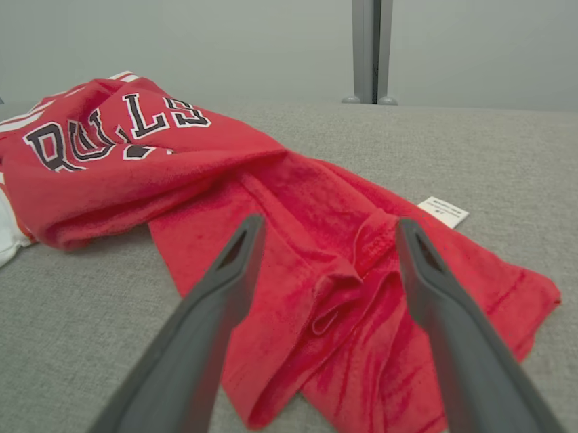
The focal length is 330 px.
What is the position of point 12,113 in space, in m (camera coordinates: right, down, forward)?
(-0.339, -0.128, 0.440)

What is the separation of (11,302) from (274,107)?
0.858 feet

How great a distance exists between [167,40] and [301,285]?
679 millimetres

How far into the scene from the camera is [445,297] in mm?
75

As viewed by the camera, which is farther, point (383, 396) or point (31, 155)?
point (31, 155)

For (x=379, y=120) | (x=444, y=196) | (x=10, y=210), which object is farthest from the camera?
(x=379, y=120)

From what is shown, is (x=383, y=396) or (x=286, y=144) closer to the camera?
(x=383, y=396)

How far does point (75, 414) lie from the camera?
0.474ft

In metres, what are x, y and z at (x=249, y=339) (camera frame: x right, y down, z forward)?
(-0.016, 0.052, 0.145)

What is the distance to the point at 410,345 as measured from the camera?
128 millimetres

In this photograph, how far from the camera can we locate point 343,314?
0.136 m

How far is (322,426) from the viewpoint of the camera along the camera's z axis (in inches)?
4.89

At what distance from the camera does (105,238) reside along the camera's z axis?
0.215 metres

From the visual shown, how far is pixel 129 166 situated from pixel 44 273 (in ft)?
0.267

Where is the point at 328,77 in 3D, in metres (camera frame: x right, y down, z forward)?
(0.074, -0.259, 0.605)

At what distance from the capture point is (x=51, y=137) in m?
0.232

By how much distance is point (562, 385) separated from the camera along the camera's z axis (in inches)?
4.53

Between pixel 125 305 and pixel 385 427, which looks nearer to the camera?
pixel 385 427

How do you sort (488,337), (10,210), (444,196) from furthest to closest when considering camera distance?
(10,210) → (444,196) → (488,337)

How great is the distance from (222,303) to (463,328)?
0.053m

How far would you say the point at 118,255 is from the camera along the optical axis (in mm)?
204

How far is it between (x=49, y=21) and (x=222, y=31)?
1.284ft

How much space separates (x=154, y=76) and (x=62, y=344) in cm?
68.8
